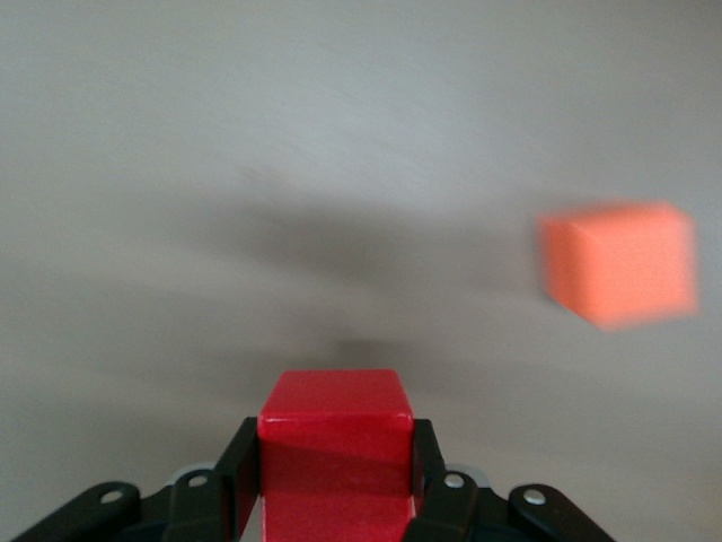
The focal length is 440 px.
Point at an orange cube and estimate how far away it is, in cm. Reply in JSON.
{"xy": [618, 262], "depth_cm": 21.2}
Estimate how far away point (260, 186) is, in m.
0.241
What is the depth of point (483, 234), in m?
0.249
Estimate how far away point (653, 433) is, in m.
0.283
